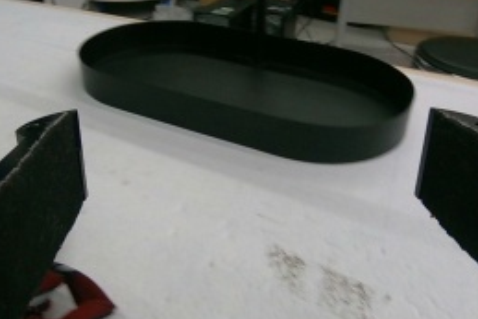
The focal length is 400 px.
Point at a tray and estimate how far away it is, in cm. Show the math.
Pixel: (251, 91)
Edges: (80, 60), (407, 120)
Apparent span = √((407 − 80)² + (120 − 60)²) = 332 px
Real span ≈ 28.3 cm
Distance from the camera = focal length × real span / apparent span = 400 × 28.3 / 332 = 34.1 cm
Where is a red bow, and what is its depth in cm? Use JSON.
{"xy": [80, 303], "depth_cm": 16.6}
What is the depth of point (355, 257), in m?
0.20
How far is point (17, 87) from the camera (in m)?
0.36
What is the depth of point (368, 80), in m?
0.36
